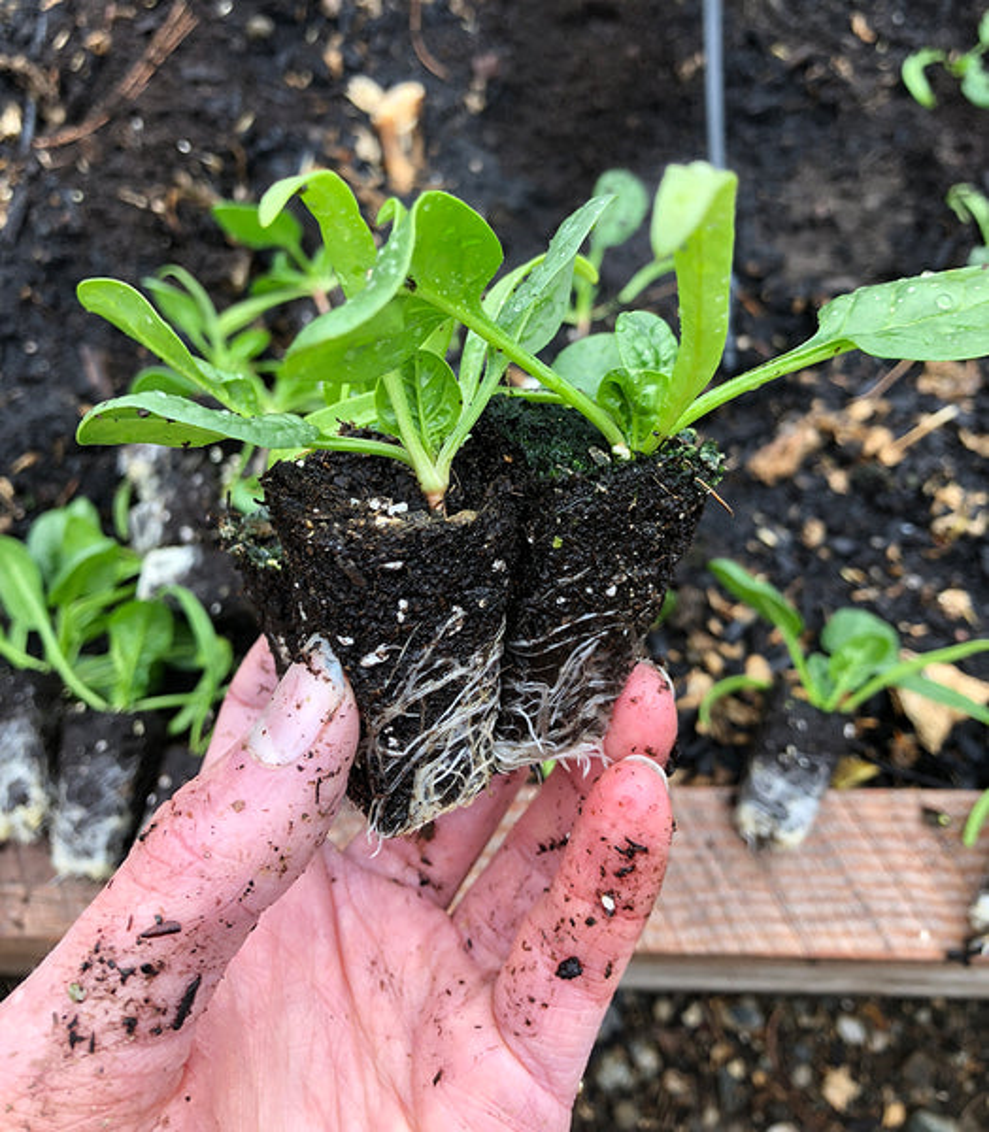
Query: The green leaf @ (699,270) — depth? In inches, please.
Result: 6.3 in, roughly.
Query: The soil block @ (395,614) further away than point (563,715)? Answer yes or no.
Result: No
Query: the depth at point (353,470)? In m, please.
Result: Around 0.186 m.
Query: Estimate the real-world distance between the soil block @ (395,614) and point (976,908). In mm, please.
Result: approx 157 mm
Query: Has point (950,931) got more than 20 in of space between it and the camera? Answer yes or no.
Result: No
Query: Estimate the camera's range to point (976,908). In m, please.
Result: Estimated at 0.261 m.
